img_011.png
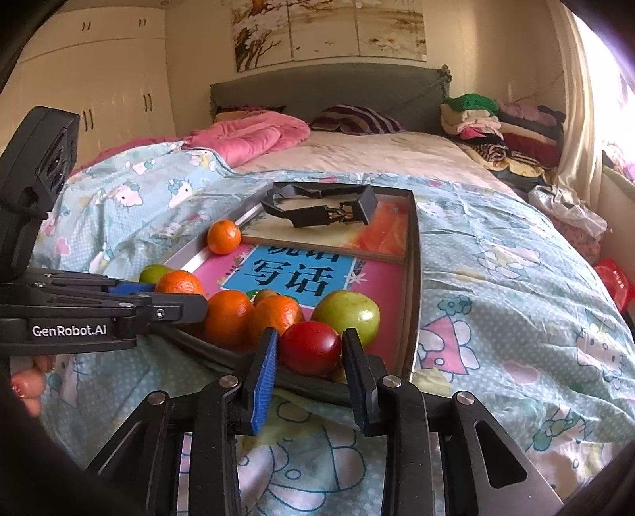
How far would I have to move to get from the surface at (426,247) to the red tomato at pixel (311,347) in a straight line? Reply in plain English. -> From the surface at (426,247) to the red tomato at pixel (311,347) it is 0.20 meters.
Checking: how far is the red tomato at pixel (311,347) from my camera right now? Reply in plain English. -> The camera is separated from the red tomato at pixel (311,347) by 0.11 meters.
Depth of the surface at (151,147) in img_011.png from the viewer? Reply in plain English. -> Looking through the camera, the surface at (151,147) in img_011.png is about 0.48 meters away.
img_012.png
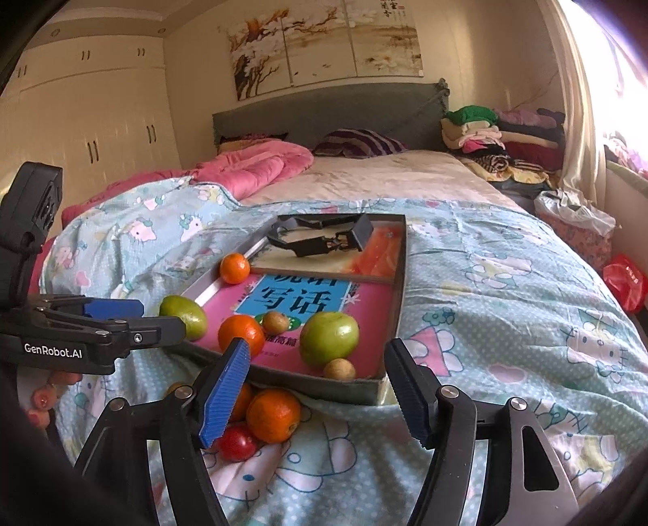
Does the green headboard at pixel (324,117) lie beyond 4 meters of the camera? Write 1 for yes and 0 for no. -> 0
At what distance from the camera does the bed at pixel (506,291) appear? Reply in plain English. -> From the lens, the bed at pixel (506,291) is about 0.22 meters away.
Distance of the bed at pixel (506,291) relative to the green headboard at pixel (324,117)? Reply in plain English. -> The vector from the green headboard at pixel (324,117) to the bed at pixel (506,291) has a length of 2.09 meters.
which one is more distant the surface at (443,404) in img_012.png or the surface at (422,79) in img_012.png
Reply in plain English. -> Of the pair the surface at (443,404) in img_012.png and the surface at (422,79) in img_012.png, the one farther out is the surface at (422,79) in img_012.png.
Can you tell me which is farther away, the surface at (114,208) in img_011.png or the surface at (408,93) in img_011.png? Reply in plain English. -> Of the surface at (114,208) in img_011.png and the surface at (408,93) in img_011.png, the more remote from the camera is the surface at (408,93) in img_011.png.
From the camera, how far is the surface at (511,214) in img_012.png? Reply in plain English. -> Relative to the camera, the surface at (511,214) in img_012.png sits at a depth of 0.41 meters.
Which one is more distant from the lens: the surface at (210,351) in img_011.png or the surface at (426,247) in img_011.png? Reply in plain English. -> Out of the surface at (210,351) in img_011.png and the surface at (426,247) in img_011.png, the one further from the camera is the surface at (426,247) in img_011.png.
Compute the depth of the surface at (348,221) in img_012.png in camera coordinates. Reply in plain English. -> Seen from the camera, the surface at (348,221) in img_012.png lies at a depth of 0.40 meters.
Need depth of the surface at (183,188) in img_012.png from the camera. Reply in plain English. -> Relative to the camera, the surface at (183,188) in img_012.png sits at a depth of 0.59 meters.
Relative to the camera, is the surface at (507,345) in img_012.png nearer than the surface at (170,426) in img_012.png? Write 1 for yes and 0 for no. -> 0
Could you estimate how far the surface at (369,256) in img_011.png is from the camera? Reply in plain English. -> The photo places the surface at (369,256) in img_011.png at a depth of 0.24 meters.
